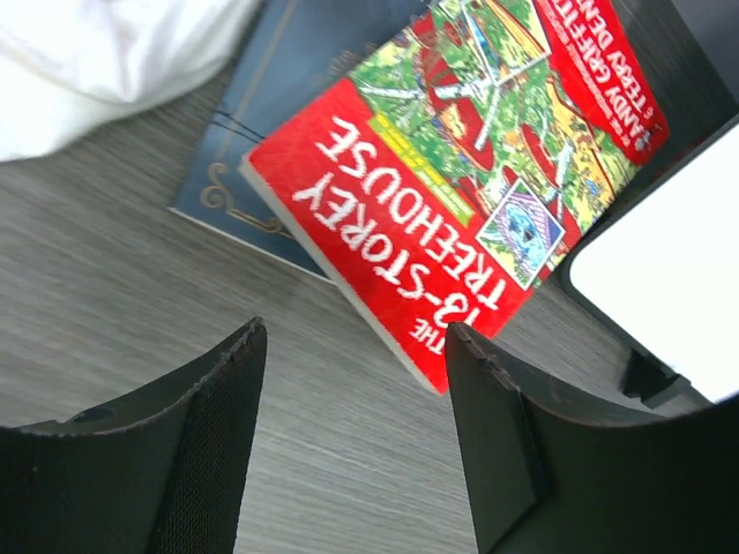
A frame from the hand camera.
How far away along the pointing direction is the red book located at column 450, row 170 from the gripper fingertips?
7.7 cm.
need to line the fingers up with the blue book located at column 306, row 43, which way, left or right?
Left.
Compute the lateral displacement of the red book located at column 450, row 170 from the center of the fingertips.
Right 3.8 cm.
